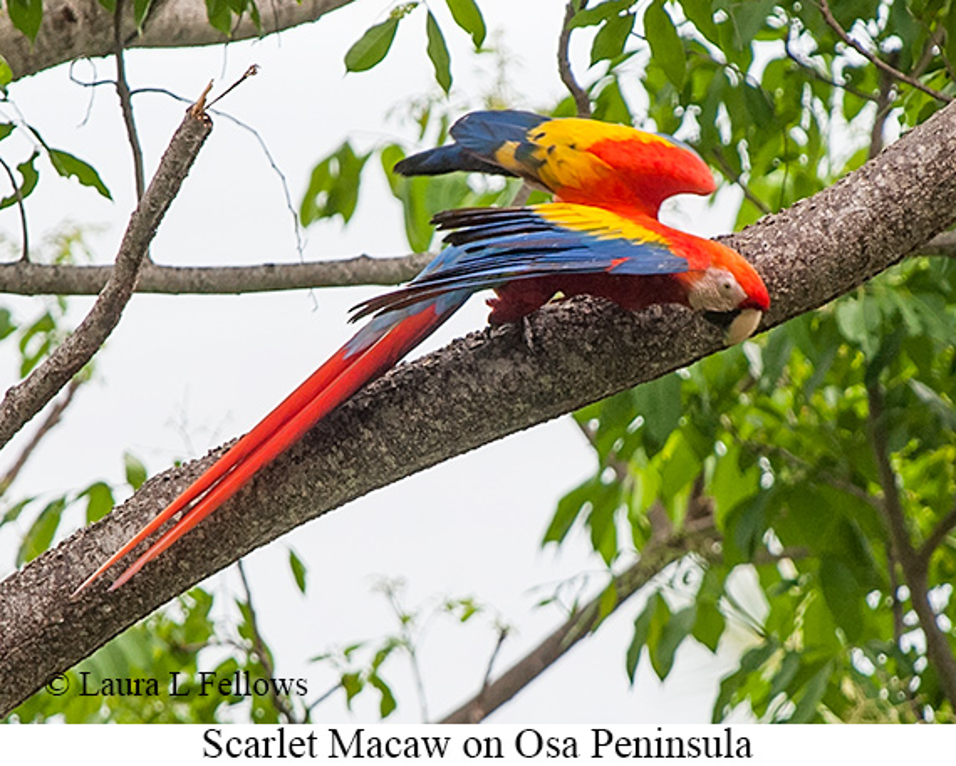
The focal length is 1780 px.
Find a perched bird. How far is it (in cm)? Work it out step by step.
Location: (515, 267)
Edges: (77, 589), (701, 161)
Size in pixels = √((701 - 77)² + (589 - 161)²) = 757 px
Real size ≈ 71.0 cm
Depth = focal length · real size / size in pixels = 1780 · 71.0 / 757 = 166.9 cm
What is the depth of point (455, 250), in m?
1.663
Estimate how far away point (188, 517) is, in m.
1.645
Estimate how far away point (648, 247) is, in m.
1.658
